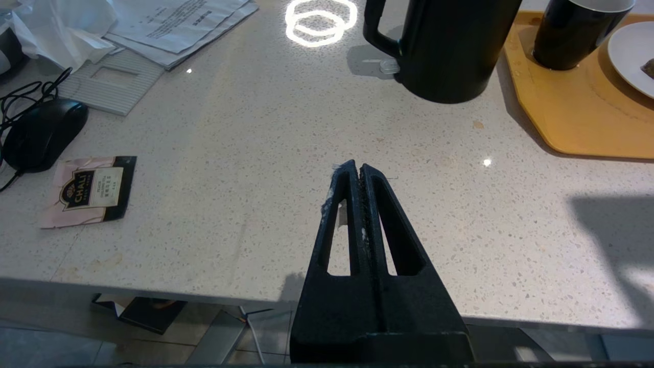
**From where the camera is, is the spot at (16, 134) the more distant one compared to the spot at (160, 282)? Answer yes or no.**
yes

**Farther one, the tall black kettle at (444, 45) or the spot at (636, 52)? Reply in plain English.**
Farther: the spot at (636, 52)

**Tell which is farther away: the spot at (554, 215) or the spot at (329, 110). Reply in plain English.**
The spot at (329, 110).

